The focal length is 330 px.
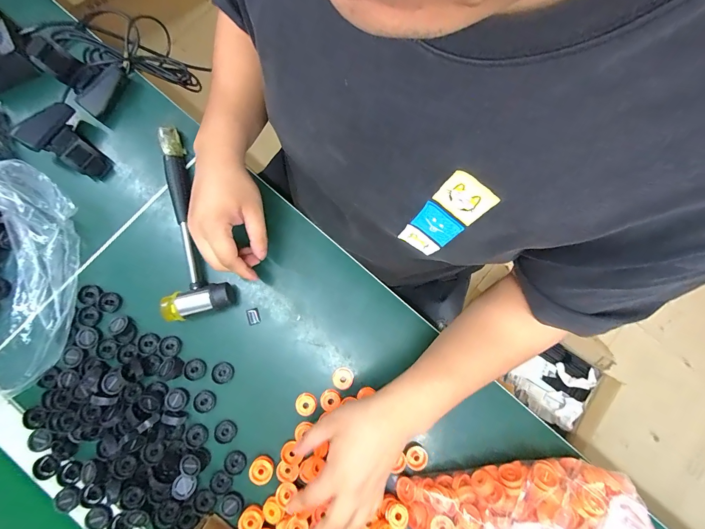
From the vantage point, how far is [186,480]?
14.71 inches

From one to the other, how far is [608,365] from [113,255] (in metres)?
1.269

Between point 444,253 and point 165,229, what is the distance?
0.362 m

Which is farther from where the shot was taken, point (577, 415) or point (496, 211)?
point (577, 415)

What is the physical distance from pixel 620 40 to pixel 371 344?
356 millimetres

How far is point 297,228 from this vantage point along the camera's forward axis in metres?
0.431

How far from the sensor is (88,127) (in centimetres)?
44.8

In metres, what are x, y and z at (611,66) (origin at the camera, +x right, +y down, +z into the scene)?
(0.115, -0.088, 0.145)

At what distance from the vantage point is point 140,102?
0.452m

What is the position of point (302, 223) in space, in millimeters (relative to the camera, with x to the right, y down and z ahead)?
(-66, -55, 433)

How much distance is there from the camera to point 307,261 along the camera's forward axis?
434 mm

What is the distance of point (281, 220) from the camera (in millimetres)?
425

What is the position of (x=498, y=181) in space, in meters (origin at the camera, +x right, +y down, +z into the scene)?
(0.094, -0.054, 0.210)

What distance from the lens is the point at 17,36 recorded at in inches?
16.50

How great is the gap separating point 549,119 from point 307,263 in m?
0.319

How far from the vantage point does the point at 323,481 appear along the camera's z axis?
12.44 inches

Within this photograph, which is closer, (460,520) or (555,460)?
(460,520)

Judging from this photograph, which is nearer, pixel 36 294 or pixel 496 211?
pixel 496 211

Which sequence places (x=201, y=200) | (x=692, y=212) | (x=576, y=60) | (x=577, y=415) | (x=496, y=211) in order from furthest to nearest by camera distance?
(x=577, y=415)
(x=201, y=200)
(x=496, y=211)
(x=692, y=212)
(x=576, y=60)

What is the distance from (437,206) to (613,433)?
4.820ft

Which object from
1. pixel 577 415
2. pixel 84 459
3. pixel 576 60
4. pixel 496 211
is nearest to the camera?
pixel 576 60

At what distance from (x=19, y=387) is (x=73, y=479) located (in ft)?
0.400

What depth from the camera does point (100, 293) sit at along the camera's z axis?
407mm
